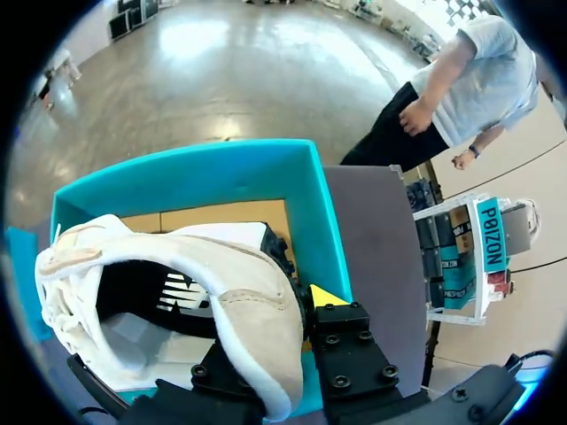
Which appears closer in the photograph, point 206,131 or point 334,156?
point 206,131

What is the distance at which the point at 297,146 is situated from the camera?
18.6 cm

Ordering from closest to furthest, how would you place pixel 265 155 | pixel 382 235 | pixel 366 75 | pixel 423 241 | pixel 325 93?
pixel 265 155, pixel 382 235, pixel 423 241, pixel 325 93, pixel 366 75

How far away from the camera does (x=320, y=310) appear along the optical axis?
8.3 cm

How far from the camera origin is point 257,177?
0.753ft

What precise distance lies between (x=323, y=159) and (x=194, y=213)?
1.224 m

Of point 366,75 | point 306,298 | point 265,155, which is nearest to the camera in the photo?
point 306,298

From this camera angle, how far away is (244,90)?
4.350 ft

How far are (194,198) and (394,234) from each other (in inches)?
15.54

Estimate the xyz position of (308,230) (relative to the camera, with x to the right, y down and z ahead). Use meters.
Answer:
(0.015, 0.016, 0.226)

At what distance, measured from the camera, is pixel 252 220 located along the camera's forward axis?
0.288 meters

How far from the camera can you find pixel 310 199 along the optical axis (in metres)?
0.206

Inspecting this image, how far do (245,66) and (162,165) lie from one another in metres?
2.008

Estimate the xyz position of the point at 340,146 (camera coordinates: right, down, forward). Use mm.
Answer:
(367, -588, 1432)

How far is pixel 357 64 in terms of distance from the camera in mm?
2031

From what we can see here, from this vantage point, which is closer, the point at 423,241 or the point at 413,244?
the point at 413,244

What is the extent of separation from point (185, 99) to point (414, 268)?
72.49 inches

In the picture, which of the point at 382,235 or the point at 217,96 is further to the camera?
the point at 217,96

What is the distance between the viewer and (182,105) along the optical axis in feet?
3.710

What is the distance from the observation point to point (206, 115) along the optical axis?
1172 mm

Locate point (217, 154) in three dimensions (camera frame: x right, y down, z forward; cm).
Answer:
(-7.9, -6.3, 16.8)

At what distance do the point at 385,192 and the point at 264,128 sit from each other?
116.2 centimetres

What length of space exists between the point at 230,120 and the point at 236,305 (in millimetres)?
1465
